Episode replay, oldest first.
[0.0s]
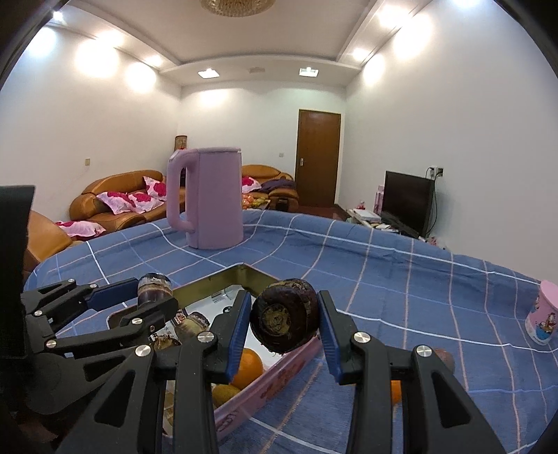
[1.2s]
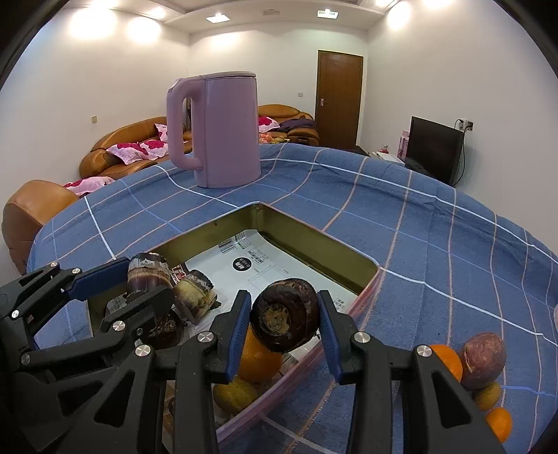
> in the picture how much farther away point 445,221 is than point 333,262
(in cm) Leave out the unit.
7
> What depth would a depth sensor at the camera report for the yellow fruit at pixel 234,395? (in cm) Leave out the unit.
10
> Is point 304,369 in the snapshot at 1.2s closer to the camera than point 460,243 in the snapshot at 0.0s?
yep
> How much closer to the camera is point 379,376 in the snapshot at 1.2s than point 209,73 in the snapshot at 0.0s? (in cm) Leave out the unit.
303
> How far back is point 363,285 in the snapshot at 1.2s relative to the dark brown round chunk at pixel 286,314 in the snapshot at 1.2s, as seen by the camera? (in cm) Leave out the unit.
7
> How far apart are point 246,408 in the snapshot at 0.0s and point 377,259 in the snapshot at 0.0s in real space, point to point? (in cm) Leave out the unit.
33
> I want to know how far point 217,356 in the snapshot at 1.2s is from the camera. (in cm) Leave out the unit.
7
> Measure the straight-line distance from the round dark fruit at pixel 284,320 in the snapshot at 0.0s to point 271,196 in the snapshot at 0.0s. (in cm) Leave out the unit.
327
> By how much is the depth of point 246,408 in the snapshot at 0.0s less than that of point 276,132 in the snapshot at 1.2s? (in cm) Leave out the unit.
279
